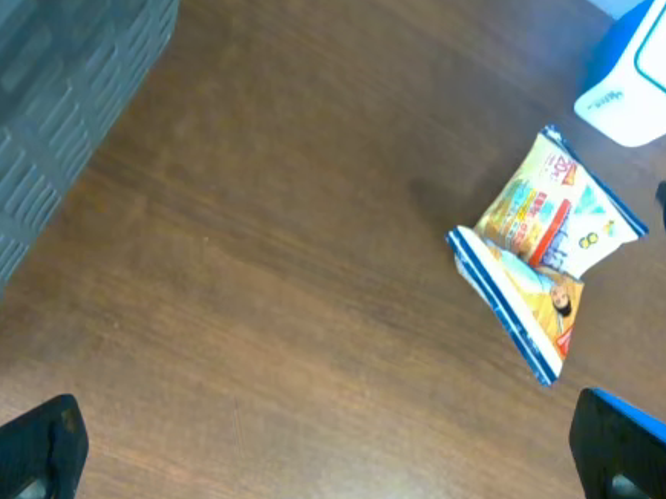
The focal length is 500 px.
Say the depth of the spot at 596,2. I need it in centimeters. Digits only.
54.2
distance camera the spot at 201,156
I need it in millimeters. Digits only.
401
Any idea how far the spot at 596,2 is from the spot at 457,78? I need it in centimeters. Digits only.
21.1
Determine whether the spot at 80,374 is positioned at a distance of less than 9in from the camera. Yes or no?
no
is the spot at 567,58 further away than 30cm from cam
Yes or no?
yes
